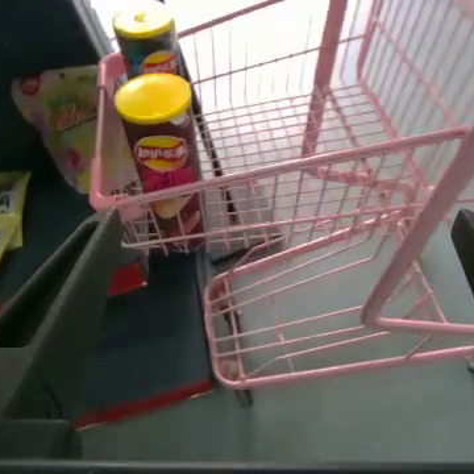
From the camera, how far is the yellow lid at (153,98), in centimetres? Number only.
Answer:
38.9
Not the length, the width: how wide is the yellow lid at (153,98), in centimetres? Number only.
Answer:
6.9
